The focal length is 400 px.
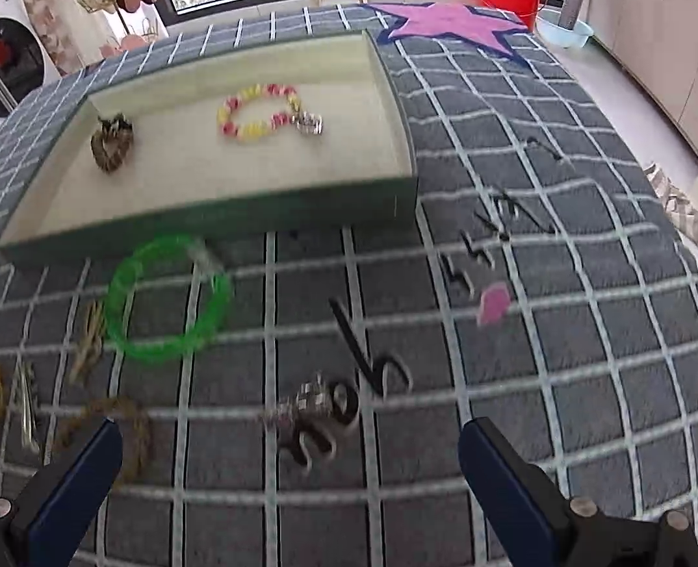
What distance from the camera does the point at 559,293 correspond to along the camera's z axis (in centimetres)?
19.3

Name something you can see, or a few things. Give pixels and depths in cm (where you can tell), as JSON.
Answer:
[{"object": "shallow beige tray", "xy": [209, 219], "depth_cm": 20.9}, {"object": "brown woven ring", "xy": [142, 433]}, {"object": "brown bracelet", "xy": [112, 146]}, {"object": "pink-and-yellow bead bracelet", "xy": [258, 112]}, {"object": "green bangle", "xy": [167, 306]}]

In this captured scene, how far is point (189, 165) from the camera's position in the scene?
0.873 feet

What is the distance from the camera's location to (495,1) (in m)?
1.398

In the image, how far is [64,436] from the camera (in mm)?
162

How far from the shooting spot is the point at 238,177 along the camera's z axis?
0.830 feet

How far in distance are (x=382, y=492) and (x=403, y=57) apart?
14.03 inches

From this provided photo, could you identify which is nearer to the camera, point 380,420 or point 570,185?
point 380,420

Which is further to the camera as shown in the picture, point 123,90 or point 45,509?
point 123,90

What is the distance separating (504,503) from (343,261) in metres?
0.154

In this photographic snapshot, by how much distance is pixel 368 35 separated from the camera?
30.5cm

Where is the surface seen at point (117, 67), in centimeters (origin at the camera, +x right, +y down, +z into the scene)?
(-30.2, -30.6, 42.2)

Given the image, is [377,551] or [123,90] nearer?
[377,551]

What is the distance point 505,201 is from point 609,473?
0.534 ft

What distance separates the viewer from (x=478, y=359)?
0.585 feet

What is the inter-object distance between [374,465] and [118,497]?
0.123 metres

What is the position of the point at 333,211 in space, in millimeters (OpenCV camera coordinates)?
(-8, -39, 214)

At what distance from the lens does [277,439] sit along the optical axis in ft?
0.538
